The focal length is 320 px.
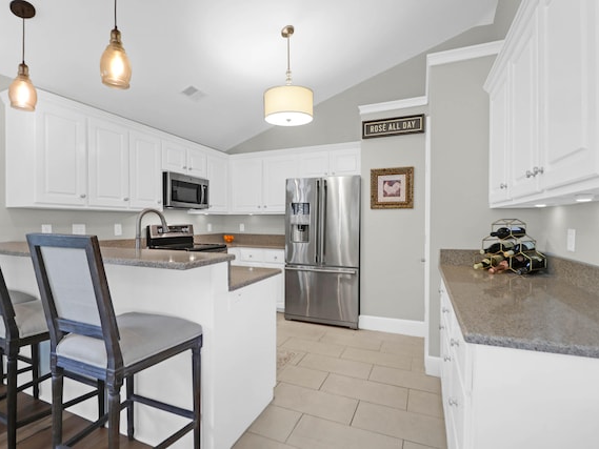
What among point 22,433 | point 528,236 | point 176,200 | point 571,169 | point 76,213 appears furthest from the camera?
point 176,200

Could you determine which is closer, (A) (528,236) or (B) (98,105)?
(A) (528,236)

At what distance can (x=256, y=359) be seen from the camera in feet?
6.55

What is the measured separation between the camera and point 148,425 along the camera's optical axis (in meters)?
1.74

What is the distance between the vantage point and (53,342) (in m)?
1.33

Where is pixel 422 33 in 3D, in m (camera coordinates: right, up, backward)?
(1.39, 2.17, -3.71)

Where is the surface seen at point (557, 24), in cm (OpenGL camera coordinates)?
(91, 71, -118)

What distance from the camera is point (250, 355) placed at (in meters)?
1.92

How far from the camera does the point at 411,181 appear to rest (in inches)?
142

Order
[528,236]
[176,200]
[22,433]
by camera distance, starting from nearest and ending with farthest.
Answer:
[22,433] < [528,236] < [176,200]

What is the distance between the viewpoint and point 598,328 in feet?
3.43

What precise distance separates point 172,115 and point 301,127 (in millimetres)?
1879

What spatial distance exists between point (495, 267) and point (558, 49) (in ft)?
4.38

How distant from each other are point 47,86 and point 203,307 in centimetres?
261

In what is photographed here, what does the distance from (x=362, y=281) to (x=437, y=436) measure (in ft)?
6.54

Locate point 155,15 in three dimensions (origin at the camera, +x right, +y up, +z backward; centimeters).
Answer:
(-114, 165, -248)

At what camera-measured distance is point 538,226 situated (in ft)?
7.49

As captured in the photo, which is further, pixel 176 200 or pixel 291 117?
pixel 176 200

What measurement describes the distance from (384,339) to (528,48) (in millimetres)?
2874

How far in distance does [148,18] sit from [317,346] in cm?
329

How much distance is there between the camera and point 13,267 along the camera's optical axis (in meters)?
2.19

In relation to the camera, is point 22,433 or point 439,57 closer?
point 22,433

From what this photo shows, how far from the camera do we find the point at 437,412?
2.17 metres
